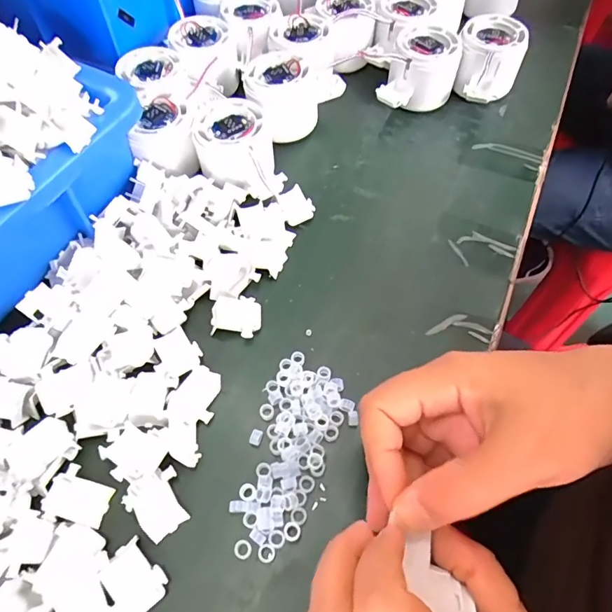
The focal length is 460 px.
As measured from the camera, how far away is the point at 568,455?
185mm

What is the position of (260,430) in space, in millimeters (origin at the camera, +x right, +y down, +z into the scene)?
(-27, 74, 273)

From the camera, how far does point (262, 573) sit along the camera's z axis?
238 mm

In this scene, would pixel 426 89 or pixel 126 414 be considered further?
pixel 426 89

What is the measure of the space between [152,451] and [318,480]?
0.316 ft

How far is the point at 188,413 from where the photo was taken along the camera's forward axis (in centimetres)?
27.7

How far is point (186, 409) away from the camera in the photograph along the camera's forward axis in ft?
0.911

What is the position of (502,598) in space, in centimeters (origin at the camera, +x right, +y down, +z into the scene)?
(8.0, 11.8, 18.7)

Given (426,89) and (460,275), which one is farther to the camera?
(426,89)

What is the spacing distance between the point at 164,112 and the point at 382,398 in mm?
274

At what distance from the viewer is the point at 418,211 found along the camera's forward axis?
35.7cm

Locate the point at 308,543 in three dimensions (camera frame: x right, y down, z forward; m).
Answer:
(0.001, 0.125, 0.243)

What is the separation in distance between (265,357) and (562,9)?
2.485ft

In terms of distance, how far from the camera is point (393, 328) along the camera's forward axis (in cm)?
31.0

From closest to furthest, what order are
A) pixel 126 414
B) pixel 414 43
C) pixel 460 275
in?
pixel 126 414, pixel 460 275, pixel 414 43

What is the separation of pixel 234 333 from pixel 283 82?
204 millimetres

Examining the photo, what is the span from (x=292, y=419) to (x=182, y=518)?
0.080 m

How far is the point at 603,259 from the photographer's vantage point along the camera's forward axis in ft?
2.527

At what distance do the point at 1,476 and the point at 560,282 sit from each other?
2.842ft

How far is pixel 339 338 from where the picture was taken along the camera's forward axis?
1.009ft

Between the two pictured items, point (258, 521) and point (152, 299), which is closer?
point (258, 521)

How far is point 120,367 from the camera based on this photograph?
28.4 centimetres

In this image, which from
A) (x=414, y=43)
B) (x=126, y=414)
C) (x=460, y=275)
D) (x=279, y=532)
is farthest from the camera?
(x=414, y=43)
